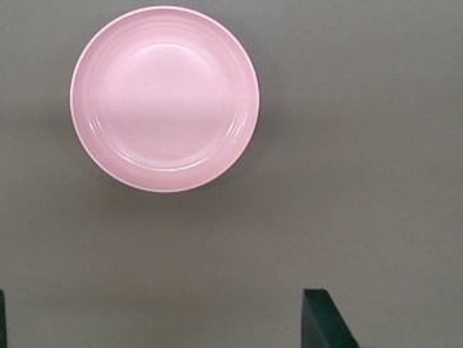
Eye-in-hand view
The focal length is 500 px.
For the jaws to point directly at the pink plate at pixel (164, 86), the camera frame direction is up.
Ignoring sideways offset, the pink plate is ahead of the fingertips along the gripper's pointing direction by 38.7cm.
